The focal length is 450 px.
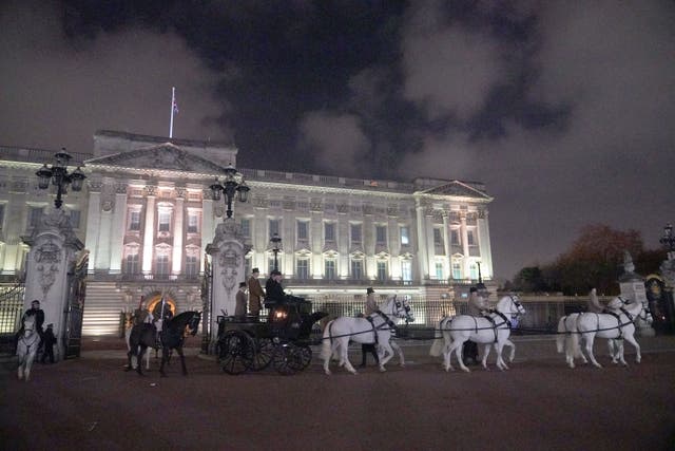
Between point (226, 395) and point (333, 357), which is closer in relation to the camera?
point (226, 395)

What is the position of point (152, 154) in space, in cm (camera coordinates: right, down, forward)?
(-1628, -622, 3928)

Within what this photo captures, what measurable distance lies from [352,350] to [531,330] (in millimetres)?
7740

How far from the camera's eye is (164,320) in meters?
10.8

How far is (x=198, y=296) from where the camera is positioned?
122 feet

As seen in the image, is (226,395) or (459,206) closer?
(226,395)

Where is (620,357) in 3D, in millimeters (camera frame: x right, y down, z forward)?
(6827, 3178, 10766)

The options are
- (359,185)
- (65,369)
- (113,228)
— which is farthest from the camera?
(359,185)

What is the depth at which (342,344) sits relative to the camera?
33.3 feet

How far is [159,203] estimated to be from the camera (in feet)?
129

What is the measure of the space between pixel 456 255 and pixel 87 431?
46.0 metres

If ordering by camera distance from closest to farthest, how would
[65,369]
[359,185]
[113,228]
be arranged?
1. [65,369]
2. [113,228]
3. [359,185]

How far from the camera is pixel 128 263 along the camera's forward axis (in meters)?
37.4

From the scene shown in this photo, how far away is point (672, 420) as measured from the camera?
545cm

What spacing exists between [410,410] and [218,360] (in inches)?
221

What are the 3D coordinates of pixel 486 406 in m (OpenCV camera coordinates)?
(2.08, 2.51, 6.23)

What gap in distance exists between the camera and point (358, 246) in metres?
46.3

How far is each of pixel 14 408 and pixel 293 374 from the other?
16.1 feet

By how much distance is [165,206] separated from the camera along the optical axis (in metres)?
39.4

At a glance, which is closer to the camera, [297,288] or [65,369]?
[65,369]

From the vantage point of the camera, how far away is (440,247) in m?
48.2

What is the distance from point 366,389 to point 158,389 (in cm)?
365

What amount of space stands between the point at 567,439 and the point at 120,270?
3755 cm
